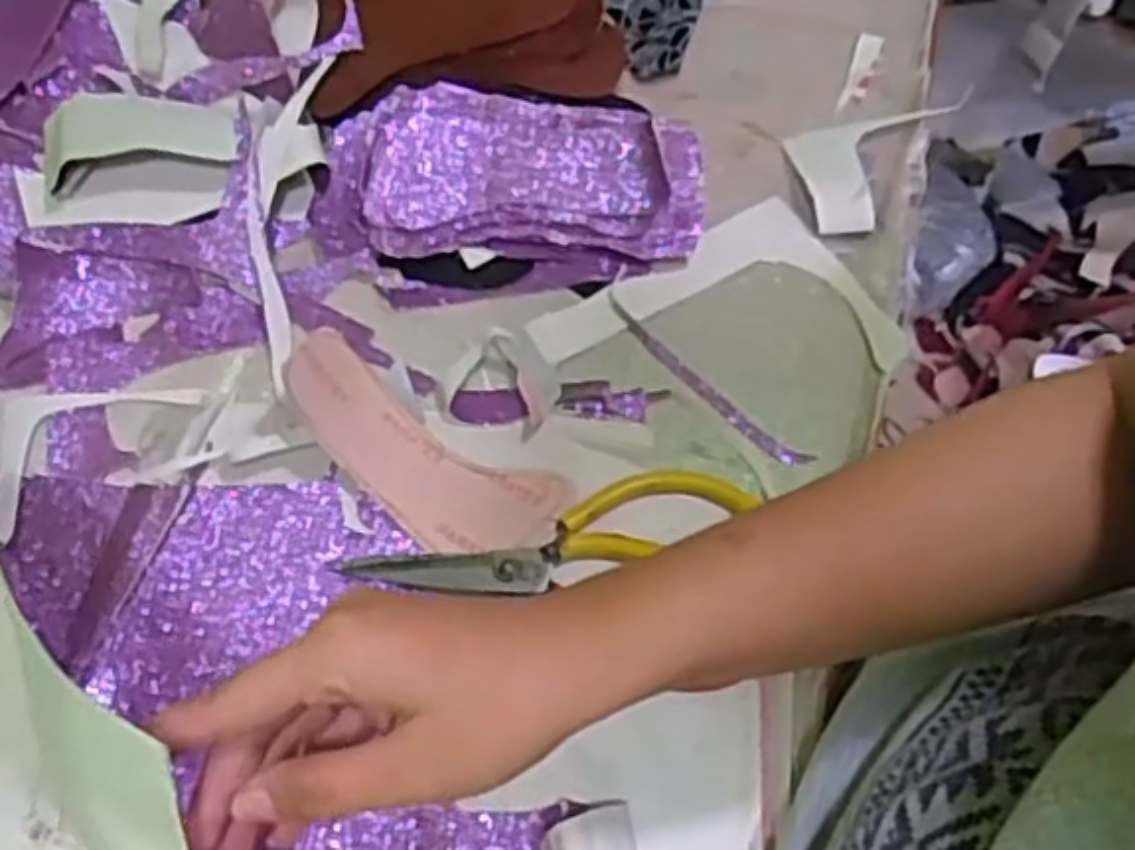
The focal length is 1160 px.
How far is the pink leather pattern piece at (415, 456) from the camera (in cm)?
57.8
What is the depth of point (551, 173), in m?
0.632
